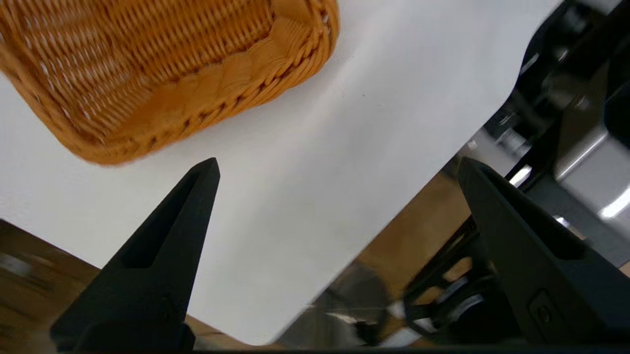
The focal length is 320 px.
distance between point (315, 208) and point (562, 186) (cm):
23.9
distance from camera to point (315, 208) (cm):
31.2
farther from lens, point (486, 216) or point (411, 291):
point (411, 291)
depth to point (321, 216) (cm):
31.5
camera depth of point (562, 186) (cm):
30.3
